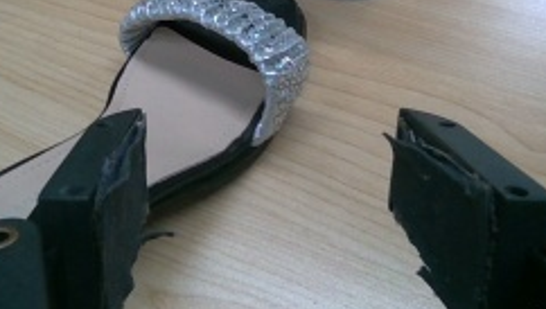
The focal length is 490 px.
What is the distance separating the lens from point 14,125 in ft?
0.762

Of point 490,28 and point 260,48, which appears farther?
point 490,28

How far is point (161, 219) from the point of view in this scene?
19.7 centimetres

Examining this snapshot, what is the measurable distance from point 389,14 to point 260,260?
154 mm

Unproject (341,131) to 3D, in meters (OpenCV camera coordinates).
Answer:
(0.029, -0.010, 0.218)

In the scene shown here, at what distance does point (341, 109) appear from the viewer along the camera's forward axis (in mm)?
226

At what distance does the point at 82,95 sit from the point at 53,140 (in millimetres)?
30

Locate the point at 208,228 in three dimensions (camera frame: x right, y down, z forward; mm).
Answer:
(-26, 29, 193)

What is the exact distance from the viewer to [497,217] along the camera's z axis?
3.00 inches

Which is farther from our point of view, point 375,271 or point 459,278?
point 375,271

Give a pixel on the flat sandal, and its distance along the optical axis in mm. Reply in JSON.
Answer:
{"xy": [201, 89], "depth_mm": 215}

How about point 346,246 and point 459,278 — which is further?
point 346,246

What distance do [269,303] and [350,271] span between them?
31mm

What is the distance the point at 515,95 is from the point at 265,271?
0.447 ft

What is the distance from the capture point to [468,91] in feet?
0.747

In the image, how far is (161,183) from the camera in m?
0.173

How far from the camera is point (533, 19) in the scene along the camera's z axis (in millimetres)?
254

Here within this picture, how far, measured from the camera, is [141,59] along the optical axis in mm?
231
